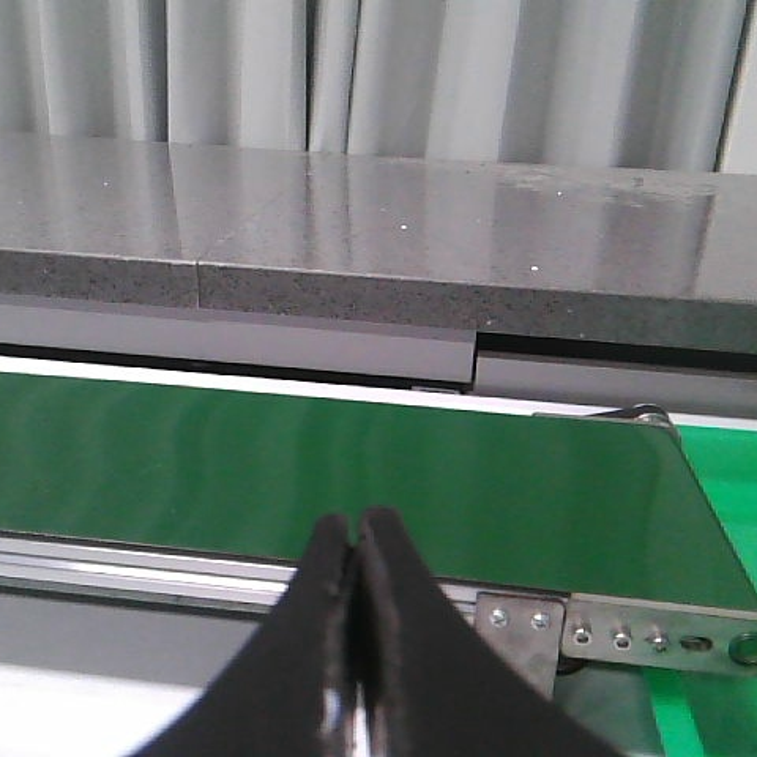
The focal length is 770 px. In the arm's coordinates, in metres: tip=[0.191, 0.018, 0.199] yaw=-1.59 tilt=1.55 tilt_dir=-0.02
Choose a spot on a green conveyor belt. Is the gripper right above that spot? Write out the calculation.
Green conveyor belt: at (243, 475)
Spot straight below the gripper: below the picture
Offset right in the picture ≈ -0.051 m
Offset up in the picture ≈ 0.231 m
Picture right, in the arm's axes = (cos(yaw), sin(yaw)) = (cos(-1.59), sin(-1.59)) = (-0.019, -1.000)
Picture up, in the arm's axes = (-sin(yaw), cos(yaw)) = (1.000, -0.019)
Move = offset right × picture right + offset up × picture up = -0.051 × (-0.019, -1.000) + 0.231 × (1.000, -0.019) = (0.232, 0.047) m
Goal = tip + move = (0.191, 0.018) + (0.232, 0.047) = (0.423, 0.065) m
Distance to move = √(0.232² + 0.047²) = 0.237 m
Lined up (within 0.02 m)? 0.237 ≥ 0.02, so no
